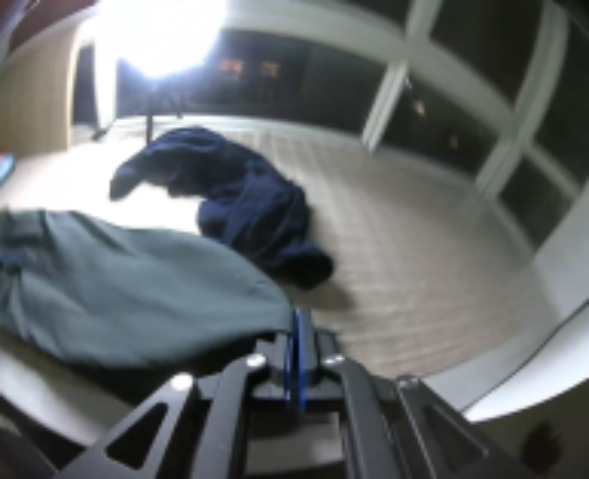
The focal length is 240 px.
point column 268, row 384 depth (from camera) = 6.8 cm
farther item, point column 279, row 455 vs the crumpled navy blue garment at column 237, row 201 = the crumpled navy blue garment at column 237, row 201
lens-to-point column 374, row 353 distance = 27.2 cm
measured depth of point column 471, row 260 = 45.8 cm
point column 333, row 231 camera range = 41.2 cm
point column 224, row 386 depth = 5.9 cm
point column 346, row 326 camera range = 29.2 cm
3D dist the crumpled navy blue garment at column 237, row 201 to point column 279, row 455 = 35.1 cm
